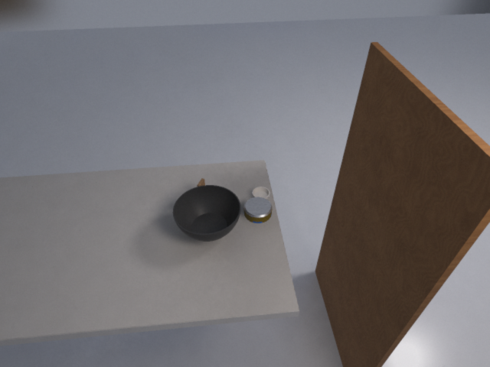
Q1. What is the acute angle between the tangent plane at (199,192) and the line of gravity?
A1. 15 degrees

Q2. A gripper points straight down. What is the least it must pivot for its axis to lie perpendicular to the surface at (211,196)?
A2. 64 degrees

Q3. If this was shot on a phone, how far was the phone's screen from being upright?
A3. 43 degrees

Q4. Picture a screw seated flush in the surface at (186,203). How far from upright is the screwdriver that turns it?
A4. 67 degrees

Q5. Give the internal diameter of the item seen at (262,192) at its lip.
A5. 5.0 cm

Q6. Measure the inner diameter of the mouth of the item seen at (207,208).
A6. 18.3 cm

